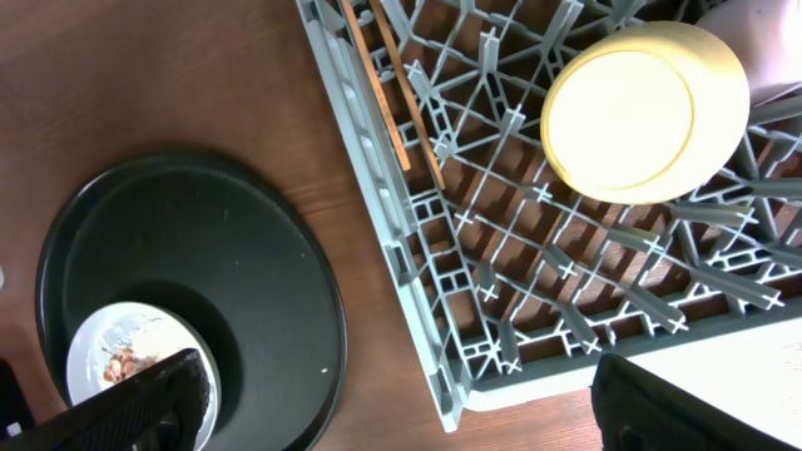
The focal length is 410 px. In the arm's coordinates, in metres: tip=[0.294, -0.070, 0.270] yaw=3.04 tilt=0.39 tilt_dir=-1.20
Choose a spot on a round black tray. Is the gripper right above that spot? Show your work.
Round black tray: at (179, 237)
Spot straight below the gripper: (455, 241)
Gap right in the picture: about -0.287 m
Gap up in the picture: about -0.007 m
Picture right, in the arm's axes = (cos(yaw), sin(yaw)) = (cos(3.04), sin(3.04)) = (-0.995, 0.101)
Picture up, in the arm's axes = (-sin(yaw), cos(yaw)) = (-0.101, -0.995)
Move = gap right * picture right + gap up * picture up = -0.287 * (-0.995, 0.101) + (-0.007) * (-0.101, -0.995) = (0.286, -0.022) m
New position = tip + move = (0.294, -0.070) + (0.286, -0.022) = (0.580, -0.092) m
Distance to move = sqrt(0.286^2 + (-0.022)^2) = 0.287 m
Lined up (within 0.02 m)? 0.287 >= 0.02, so no
